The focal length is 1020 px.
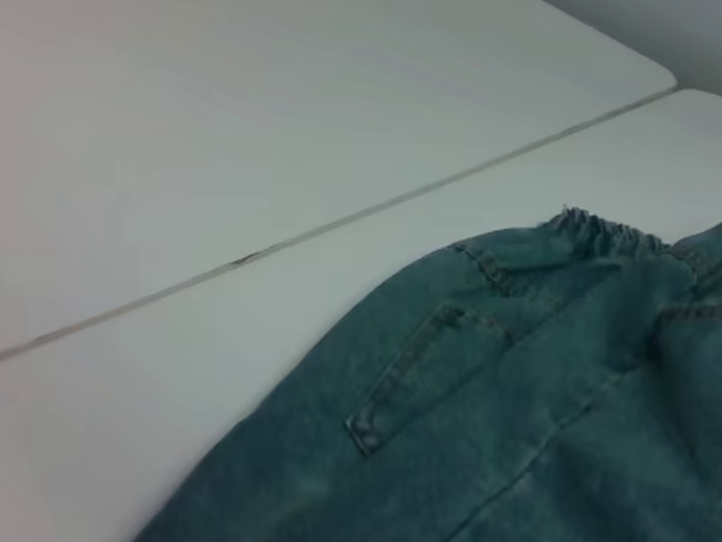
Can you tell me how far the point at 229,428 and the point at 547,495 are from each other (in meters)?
0.127

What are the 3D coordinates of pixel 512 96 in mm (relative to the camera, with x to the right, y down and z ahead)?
(102, -117, 700)

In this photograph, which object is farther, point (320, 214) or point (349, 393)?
point (320, 214)

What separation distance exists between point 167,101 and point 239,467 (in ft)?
0.911

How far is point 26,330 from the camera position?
42.1cm

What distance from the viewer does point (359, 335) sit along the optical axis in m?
0.453

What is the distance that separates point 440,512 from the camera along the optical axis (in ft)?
1.240

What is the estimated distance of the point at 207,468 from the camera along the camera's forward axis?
0.381m

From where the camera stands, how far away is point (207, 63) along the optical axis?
0.641 m

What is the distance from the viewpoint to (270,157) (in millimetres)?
571

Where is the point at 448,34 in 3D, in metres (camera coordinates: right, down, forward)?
(0.064, -0.172, 0.759)

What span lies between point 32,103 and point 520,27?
0.393 meters

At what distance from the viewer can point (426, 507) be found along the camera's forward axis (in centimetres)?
37.9

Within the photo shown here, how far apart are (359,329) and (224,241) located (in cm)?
8.8

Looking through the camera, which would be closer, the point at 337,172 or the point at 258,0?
the point at 337,172

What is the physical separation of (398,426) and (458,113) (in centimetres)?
30.4

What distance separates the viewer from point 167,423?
0.398 m

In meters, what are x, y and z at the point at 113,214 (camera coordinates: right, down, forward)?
(-0.119, -0.027, 0.497)

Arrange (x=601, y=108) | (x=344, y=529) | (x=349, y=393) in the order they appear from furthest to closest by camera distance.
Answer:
(x=601, y=108), (x=349, y=393), (x=344, y=529)

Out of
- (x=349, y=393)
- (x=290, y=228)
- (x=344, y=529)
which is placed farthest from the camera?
(x=290, y=228)

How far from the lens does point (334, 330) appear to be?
1.490 feet

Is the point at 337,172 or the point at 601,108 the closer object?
the point at 337,172

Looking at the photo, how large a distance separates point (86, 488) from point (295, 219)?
0.670 ft
